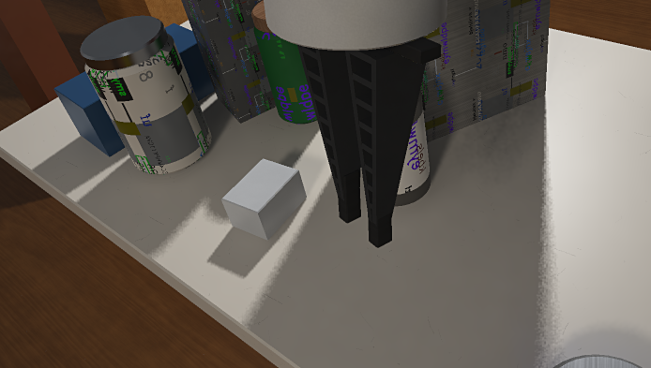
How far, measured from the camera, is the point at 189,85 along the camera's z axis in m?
0.64

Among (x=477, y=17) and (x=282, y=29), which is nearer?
(x=282, y=29)

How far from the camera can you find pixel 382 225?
321mm

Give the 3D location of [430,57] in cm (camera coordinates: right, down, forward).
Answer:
(4.1, -5.0, 24.2)

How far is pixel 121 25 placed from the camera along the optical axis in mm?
619

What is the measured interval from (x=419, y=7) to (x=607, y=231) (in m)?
0.34

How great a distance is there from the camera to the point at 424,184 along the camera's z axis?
56.4 cm

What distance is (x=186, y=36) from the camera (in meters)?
0.75

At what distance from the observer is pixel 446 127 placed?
2.041 feet

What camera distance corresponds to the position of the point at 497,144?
1.978 feet

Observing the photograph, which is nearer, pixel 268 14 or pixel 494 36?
pixel 268 14

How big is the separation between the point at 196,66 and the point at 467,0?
1.131 feet

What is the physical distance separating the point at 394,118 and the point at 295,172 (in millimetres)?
303

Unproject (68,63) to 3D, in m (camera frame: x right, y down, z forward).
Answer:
(-0.692, -0.326, 1.697)

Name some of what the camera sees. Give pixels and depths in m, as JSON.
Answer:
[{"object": "block", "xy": [264, 198], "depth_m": 0.554}, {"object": "jar", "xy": [146, 94], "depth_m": 0.598}]

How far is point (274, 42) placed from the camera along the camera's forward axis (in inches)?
24.29

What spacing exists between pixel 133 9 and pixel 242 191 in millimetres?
1722
